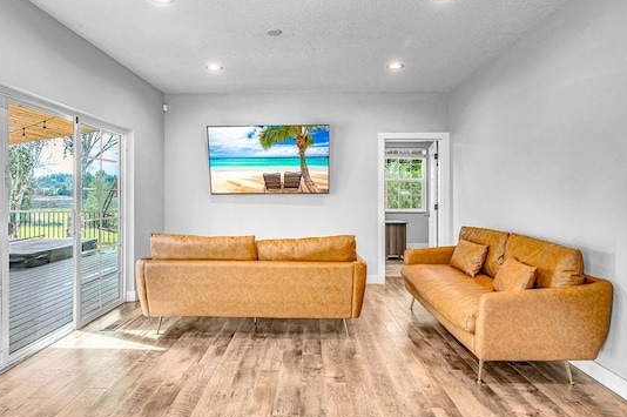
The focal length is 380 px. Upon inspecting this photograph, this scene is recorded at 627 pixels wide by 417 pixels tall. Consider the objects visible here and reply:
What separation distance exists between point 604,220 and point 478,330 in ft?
3.66

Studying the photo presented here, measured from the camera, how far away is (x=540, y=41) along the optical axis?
325 centimetres

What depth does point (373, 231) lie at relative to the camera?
550 cm

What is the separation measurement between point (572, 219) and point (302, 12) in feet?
8.51

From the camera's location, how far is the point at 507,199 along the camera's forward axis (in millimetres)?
3847

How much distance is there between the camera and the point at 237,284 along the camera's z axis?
319 centimetres

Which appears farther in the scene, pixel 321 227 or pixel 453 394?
pixel 321 227

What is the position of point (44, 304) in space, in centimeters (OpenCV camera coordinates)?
(-284, 101, 397)

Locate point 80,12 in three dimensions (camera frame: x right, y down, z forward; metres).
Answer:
(-1.84, -1.55, 2.89)

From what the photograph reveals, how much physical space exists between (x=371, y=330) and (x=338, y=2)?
2809 mm

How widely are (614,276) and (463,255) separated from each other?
1.48 m

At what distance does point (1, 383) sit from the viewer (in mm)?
2509

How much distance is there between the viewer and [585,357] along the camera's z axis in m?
2.58

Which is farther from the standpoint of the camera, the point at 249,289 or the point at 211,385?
the point at 249,289

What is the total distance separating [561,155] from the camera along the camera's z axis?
3016mm

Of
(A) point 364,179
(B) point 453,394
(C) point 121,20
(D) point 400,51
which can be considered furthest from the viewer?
(A) point 364,179

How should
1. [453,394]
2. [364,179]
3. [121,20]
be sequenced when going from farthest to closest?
[364,179] → [121,20] → [453,394]

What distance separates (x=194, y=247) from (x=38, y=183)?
4.60 feet

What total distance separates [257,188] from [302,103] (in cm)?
137

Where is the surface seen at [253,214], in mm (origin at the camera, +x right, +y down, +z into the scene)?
(-888, 79, 5544)

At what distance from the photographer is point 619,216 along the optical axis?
2476 millimetres

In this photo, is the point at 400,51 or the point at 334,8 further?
the point at 400,51

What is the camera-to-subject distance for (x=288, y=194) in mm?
5518
